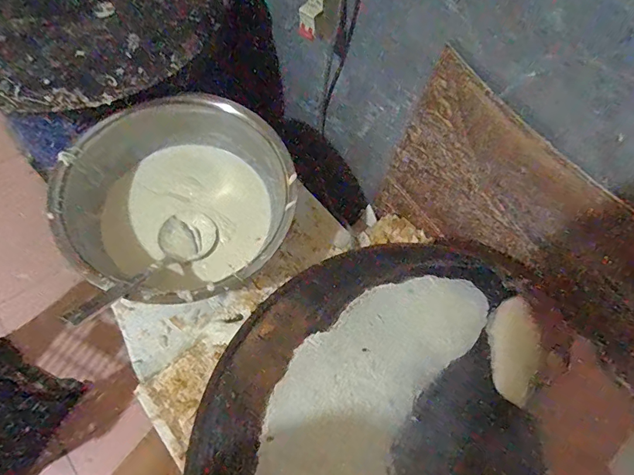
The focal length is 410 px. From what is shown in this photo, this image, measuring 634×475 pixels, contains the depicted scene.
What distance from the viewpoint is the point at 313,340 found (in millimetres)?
506

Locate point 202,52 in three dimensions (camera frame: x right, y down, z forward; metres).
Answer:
(-0.223, -0.360, 0.804)

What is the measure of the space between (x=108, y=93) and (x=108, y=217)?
240 mm

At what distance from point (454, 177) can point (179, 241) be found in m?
0.54

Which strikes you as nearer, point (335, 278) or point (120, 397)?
point (335, 278)

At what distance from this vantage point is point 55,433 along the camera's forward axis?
45.59 inches

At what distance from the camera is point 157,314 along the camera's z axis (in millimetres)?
787

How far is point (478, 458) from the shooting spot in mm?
465

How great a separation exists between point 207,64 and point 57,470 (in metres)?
1.14

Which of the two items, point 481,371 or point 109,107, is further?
point 109,107

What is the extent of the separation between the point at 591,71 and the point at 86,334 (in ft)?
4.66

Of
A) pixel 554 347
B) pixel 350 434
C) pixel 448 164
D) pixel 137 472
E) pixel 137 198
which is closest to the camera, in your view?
pixel 350 434

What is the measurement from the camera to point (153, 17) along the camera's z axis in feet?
2.31

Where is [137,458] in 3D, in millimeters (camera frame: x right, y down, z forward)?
(-525, 646, 1206)

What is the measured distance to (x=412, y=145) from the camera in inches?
30.64

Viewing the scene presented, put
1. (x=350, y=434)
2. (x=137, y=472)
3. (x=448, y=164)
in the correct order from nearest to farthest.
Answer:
(x=350, y=434)
(x=448, y=164)
(x=137, y=472)

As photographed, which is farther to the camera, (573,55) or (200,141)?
(200,141)

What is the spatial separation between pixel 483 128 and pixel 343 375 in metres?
0.40

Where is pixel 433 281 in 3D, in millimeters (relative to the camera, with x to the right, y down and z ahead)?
(156, 59, 554)

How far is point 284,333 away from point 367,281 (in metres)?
0.13

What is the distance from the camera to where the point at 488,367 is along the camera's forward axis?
0.51 metres

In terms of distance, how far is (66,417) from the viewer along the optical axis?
1.19 metres

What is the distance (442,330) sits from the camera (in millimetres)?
524
